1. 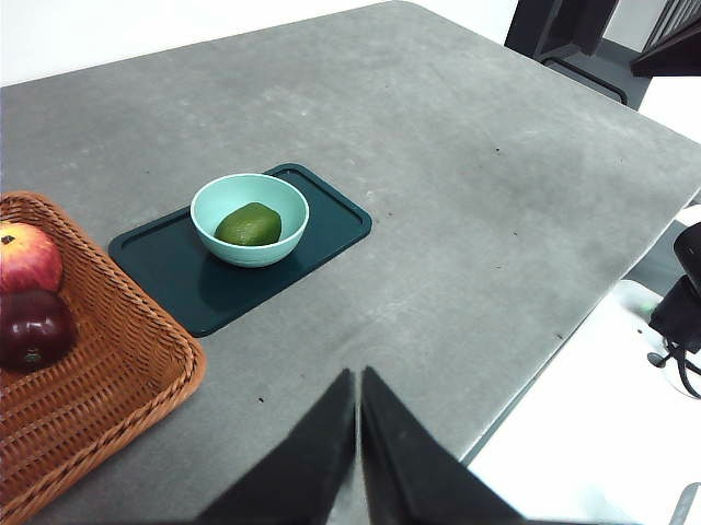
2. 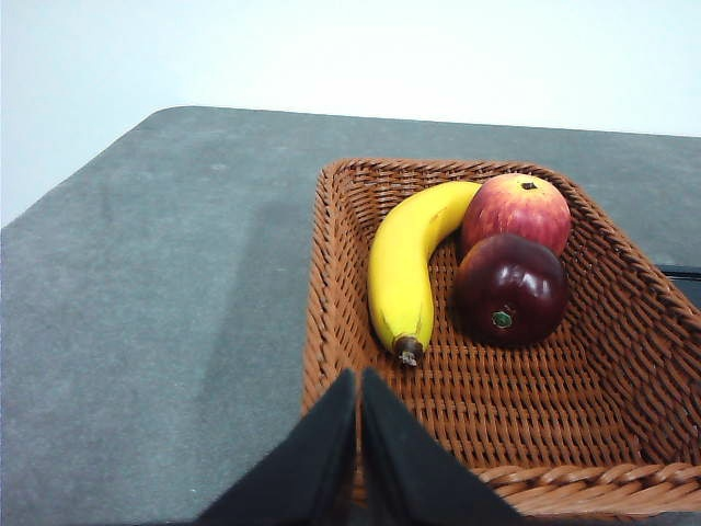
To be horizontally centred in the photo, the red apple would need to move left.
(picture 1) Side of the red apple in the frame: left.
